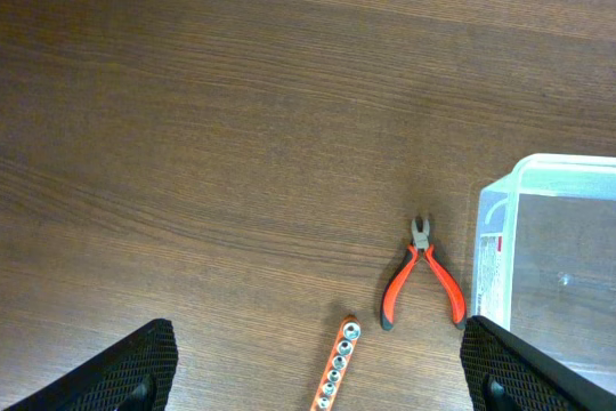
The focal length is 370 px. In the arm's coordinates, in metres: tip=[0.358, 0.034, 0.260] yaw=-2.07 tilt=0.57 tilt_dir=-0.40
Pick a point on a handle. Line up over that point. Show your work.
Handle: at (400, 275)
Going straight down, the gripper lands at: (337, 271)
Error right in the picture ≈ 0.060 m
Error up in the picture ≈ -0.002 m
Picture right, in the arm's axes = (cos(yaw), sin(yaw)) = (cos(-2.07), sin(-2.07)) = (-0.479, -0.878)
Picture up, in the arm's axes = (-sin(yaw), cos(yaw)) = (0.878, -0.479)
Move = error right · picture right + error up · picture up = 0.060 · (-0.479, -0.878) + (-0.002) · (0.878, -0.479) = (-0.030, -0.052) m
Goal = tip + move = (0.358, 0.034) + (-0.030, -0.052) = (0.328, -0.018) m
Length of the move = √((-0.030)² + (-0.052)²) = 0.060 m
Lined up already (within 0.02 m)? 0.060 ≥ 0.02, so no
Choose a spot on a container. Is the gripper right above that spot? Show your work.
Container: at (580, 267)
Going straight down, the gripper lands at: (337, 271)
Error right in the picture ≈ 0.233 m
Error up in the picture ≈ 0.007 m
Picture right, in the arm's axes = (cos(yaw), sin(yaw)) = (cos(-2.07), sin(-2.07)) = (-0.479, -0.878)
Picture up, in the arm's axes = (-sin(yaw), cos(yaw)) = (0.878, -0.479)
Move = error right · picture right + error up · picture up = 0.233 · (-0.479, -0.878) + 0.007 · (0.878, -0.479) = (-0.105, -0.208) m
Goal = tip + move = (0.358, 0.034) + (-0.105, -0.208) = (0.253, -0.174) m
Length of the move = √((-0.105)² + (-0.208)²) = 0.233 m
Lined up (within 0.02 m)? 0.233 ≥ 0.02, so no
